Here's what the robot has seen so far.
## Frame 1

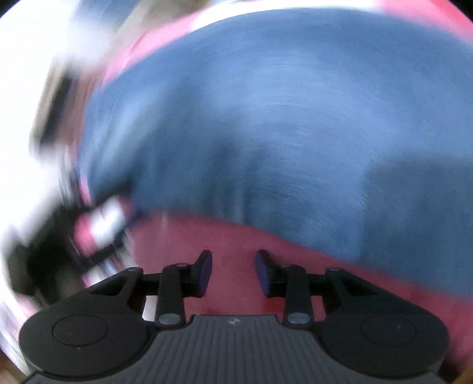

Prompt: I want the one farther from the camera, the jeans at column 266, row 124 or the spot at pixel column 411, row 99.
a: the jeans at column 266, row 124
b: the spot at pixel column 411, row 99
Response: a

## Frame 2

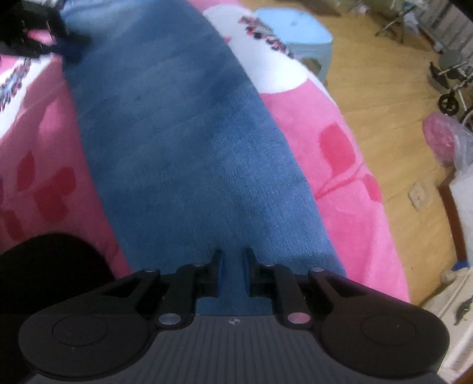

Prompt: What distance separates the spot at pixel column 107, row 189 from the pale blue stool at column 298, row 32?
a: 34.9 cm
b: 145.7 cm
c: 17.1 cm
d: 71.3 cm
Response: d

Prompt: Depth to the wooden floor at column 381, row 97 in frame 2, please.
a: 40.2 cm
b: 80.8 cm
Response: b

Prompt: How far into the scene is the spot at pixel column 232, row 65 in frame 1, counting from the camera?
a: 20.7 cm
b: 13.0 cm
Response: b

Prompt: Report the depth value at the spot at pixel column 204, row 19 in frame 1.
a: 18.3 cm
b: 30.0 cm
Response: a

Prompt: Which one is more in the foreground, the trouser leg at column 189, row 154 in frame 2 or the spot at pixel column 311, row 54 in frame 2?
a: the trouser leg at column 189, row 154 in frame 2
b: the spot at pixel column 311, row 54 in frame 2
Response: a

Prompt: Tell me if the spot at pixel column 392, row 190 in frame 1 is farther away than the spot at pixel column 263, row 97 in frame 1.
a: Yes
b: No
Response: b

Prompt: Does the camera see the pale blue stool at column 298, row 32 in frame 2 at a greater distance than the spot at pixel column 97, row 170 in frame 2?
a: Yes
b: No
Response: a

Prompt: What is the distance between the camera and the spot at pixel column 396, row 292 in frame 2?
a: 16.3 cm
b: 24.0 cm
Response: a

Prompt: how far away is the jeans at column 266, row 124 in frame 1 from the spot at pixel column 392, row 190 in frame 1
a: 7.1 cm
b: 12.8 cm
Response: a

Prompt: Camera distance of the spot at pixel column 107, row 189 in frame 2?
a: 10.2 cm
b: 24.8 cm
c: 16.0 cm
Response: c

